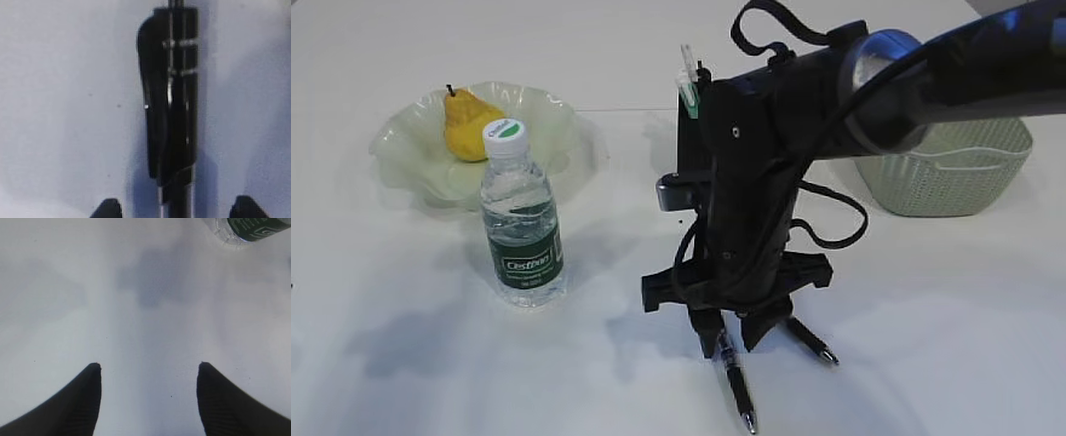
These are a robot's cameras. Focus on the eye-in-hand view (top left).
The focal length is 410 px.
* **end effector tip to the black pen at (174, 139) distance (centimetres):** 2.3
